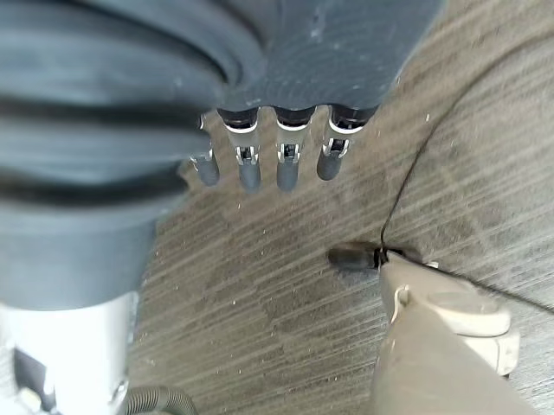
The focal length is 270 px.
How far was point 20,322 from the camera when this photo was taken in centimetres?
6.0

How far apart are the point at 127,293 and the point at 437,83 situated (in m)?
0.710

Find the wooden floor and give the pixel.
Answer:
(260, 286)

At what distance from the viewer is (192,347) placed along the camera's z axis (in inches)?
30.27

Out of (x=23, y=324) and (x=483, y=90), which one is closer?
(x=23, y=324)

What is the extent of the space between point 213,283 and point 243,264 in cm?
10.6

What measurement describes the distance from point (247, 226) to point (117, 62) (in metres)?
0.666

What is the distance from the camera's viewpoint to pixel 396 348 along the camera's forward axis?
0.236m

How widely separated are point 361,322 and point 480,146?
0.448 metres

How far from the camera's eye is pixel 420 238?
1.936 feet

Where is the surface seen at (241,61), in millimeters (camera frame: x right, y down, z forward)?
(-6, -39, 66)

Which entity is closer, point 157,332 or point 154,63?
point 154,63

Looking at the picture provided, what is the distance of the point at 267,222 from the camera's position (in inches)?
27.30

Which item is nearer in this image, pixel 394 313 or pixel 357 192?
pixel 394 313

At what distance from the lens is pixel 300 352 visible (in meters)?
0.675

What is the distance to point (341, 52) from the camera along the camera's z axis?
0.072 meters

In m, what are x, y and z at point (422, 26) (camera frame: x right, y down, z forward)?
(0.039, -0.048, 0.068)

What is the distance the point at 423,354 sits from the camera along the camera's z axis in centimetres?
21.2
